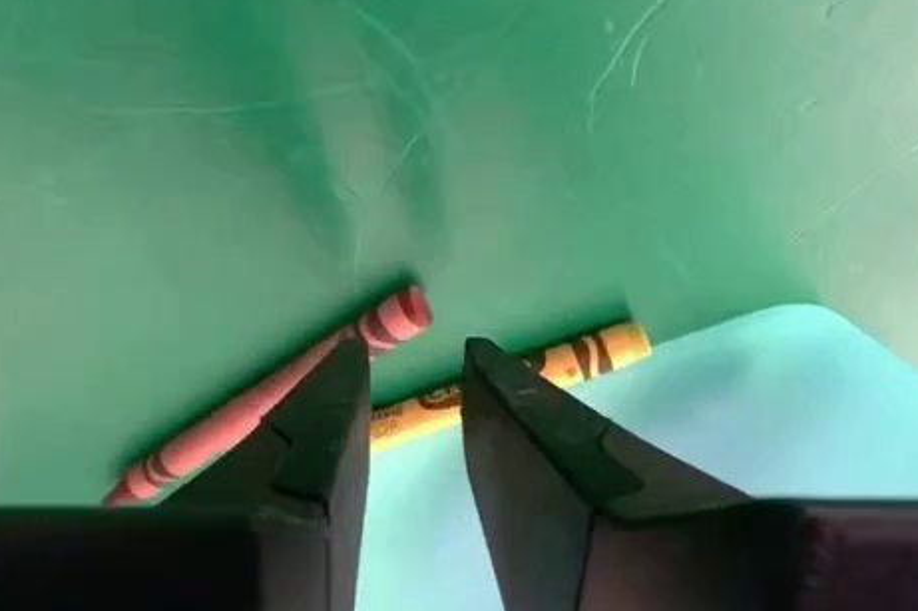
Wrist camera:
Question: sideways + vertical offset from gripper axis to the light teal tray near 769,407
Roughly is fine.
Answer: Right by 9 cm and down by 3 cm.

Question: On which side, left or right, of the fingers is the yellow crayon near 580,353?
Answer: Right.

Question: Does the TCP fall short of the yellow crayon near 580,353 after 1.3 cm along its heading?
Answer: Yes.

